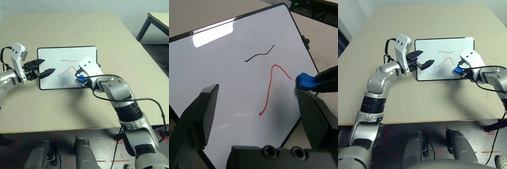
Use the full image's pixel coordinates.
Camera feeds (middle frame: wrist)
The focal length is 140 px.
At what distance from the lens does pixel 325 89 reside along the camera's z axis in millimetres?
251

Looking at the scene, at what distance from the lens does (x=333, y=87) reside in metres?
0.24

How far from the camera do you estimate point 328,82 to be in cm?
24.8

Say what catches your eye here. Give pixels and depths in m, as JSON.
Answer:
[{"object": "eraser", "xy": [306, 81], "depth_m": 0.259}]

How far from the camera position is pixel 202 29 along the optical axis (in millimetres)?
148
